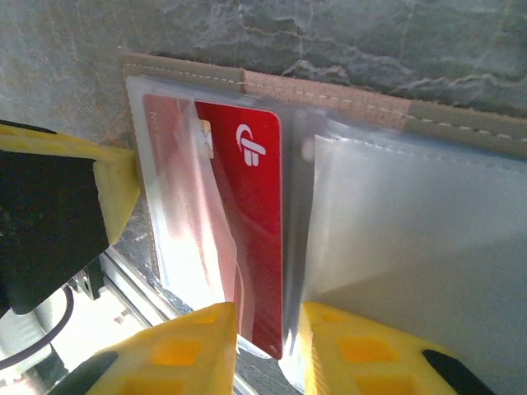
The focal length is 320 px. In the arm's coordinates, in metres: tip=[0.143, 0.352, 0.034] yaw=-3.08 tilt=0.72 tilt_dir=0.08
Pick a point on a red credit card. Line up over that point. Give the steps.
Red credit card: pixel (245, 162)
Where the gripper would land: (284, 301)
Offset right in the picture ≈ -0.013 m
Offset up in the picture ≈ 0.042 m
Picture right, in the arm's axes = (cos(yaw), sin(yaw)) = (cos(-3.08), sin(-3.08)) = (-0.998, -0.062)
Picture up, in the arm's axes = (-sin(yaw), cos(yaw)) = (0.062, -0.998)
Move = offset right × picture right + offset up × picture up = -0.013 × (-0.998, -0.062) + 0.042 × (0.062, -0.998) = (0.016, -0.041) m
Target = tip + move = (0.143, 0.352) + (0.016, -0.041) = (0.159, 0.311) m
Length of the move = √(0.016² + (-0.041)²) = 0.044 m
Lined up to begin with (within 0.02 m)? 0.044 ≥ 0.02, so no
